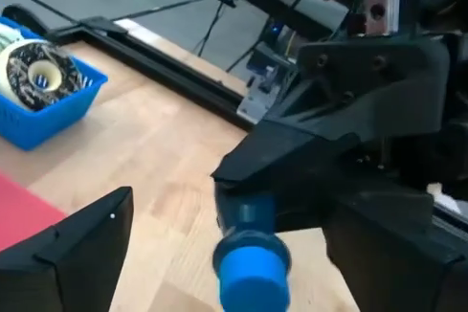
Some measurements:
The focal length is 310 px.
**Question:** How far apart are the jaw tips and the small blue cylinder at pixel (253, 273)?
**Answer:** approx. 0.034 meters

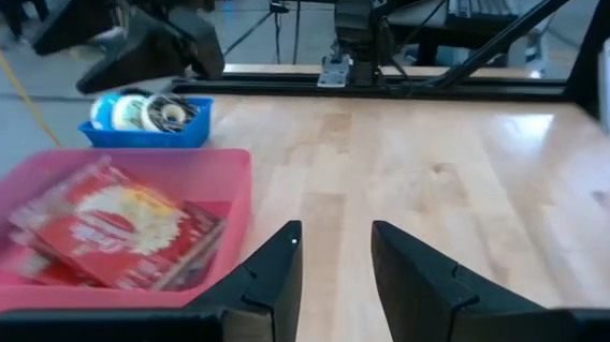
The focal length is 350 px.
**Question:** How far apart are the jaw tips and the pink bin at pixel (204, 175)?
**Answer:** approx. 0.286 meters

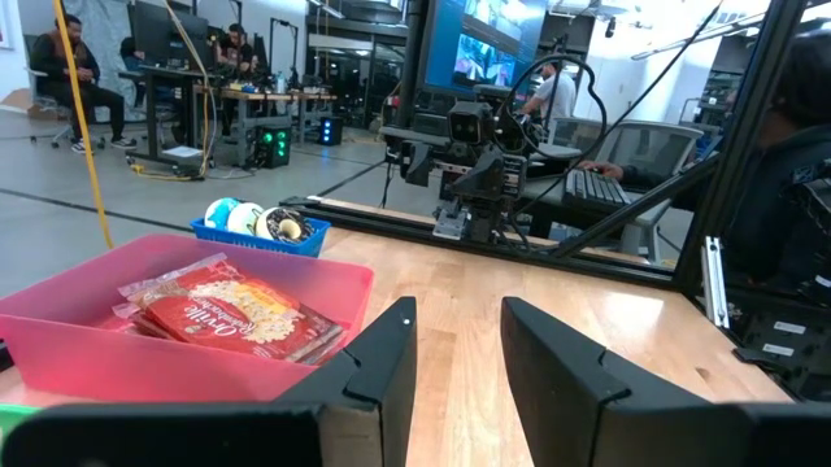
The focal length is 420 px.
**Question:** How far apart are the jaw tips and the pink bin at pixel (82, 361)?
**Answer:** approx. 0.314 meters

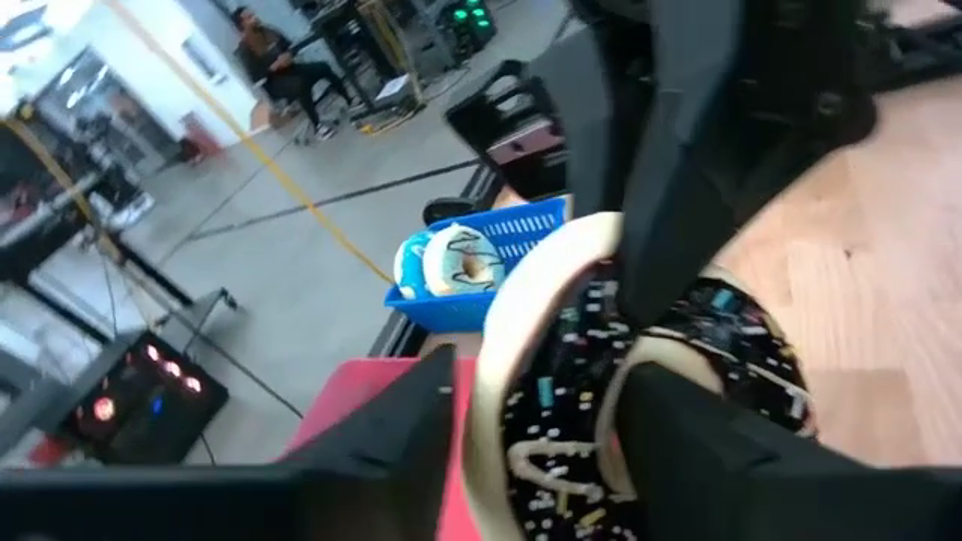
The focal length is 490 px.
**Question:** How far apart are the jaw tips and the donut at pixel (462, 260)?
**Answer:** approx. 0.312 meters

